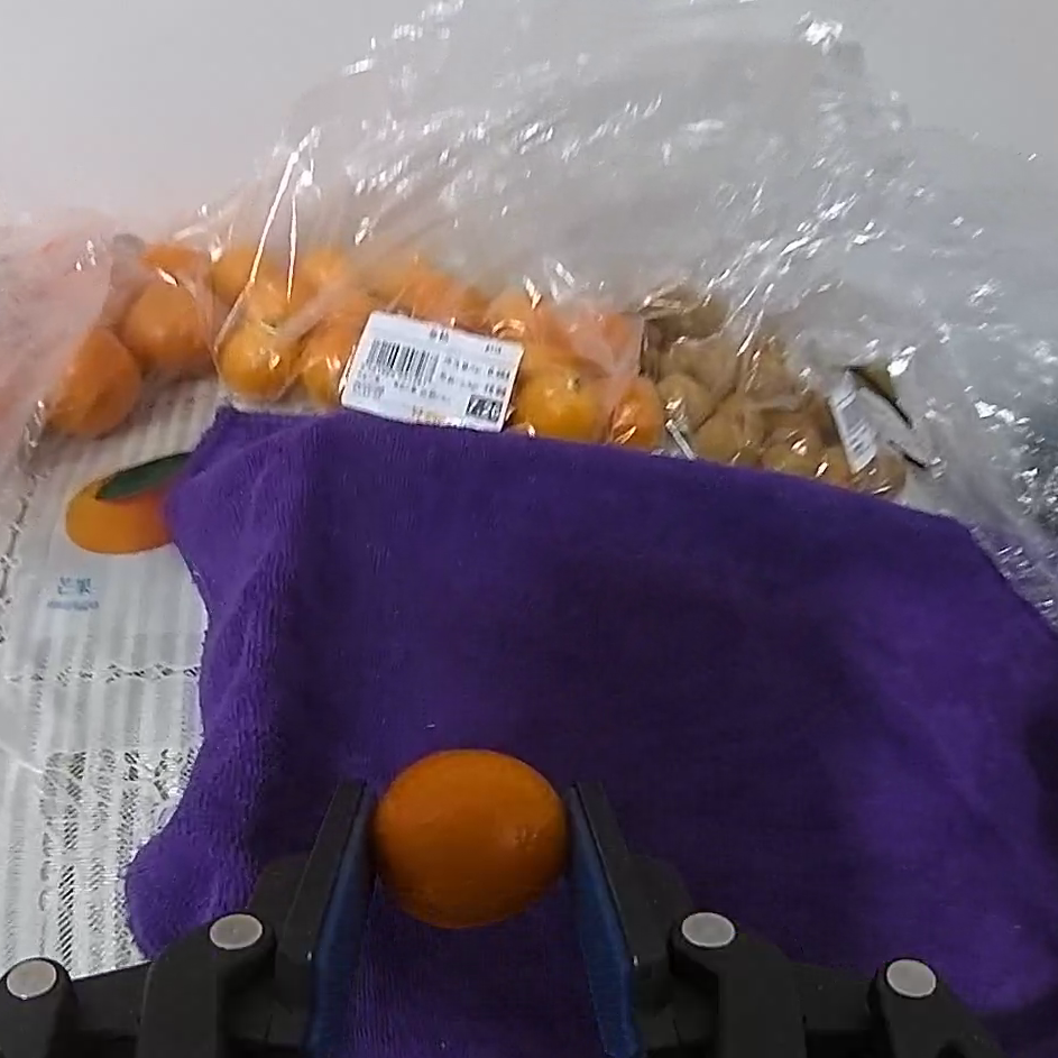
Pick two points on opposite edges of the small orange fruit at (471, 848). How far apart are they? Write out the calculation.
Real size: about 2.9 cm
Edges: (455, 751), (484, 924)
Apparent size = sqrt((484 - 455)^2 + (924 - 751)^2) = 175 px
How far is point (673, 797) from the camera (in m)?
0.179
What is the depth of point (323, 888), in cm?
8.7
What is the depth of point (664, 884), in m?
0.088
